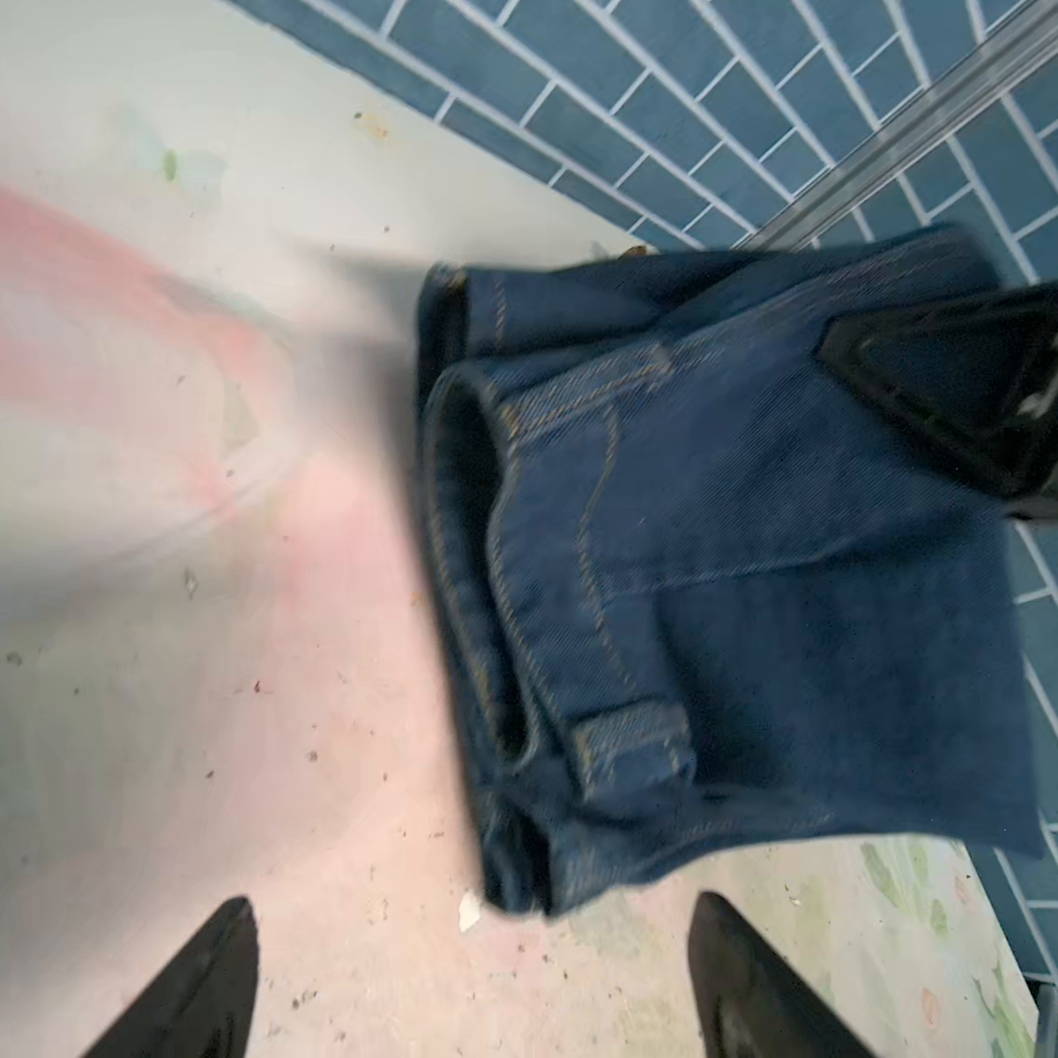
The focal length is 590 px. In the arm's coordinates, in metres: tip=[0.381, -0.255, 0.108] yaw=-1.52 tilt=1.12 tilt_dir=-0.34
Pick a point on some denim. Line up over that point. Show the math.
Denim: at (698, 596)
Spot straight below the gripper: (239, 931)
Gap right in the picture ≈ 0.129 m
Gap up in the picture ≈ 0.104 m
Picture right, in the arm's axes = (cos(yaw), sin(yaw)) = (cos(-1.52), sin(-1.52)) = (0.051, -0.999)
Picture up, in the arm's axes = (-sin(yaw), cos(yaw)) = (0.999, 0.051)
Move = gap right * picture right + gap up * picture up = 0.129 * (0.051, -0.999) + 0.104 * (0.999, 0.051) = (0.110, -0.124) m
Goal = tip + move = (0.381, -0.255) + (0.110, -0.124) = (0.491, -0.379) m
Length of the move = sqrt(0.110^2 + (-0.124)^2) = 0.166 m
Lined up before the move (within 0.02 m)? 0.166 >= 0.02, so no
